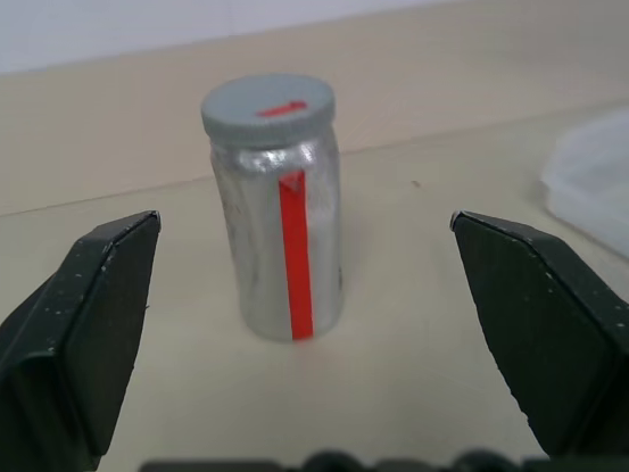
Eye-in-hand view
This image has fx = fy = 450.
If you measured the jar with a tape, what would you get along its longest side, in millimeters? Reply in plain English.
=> Best guess, 115 millimetres.
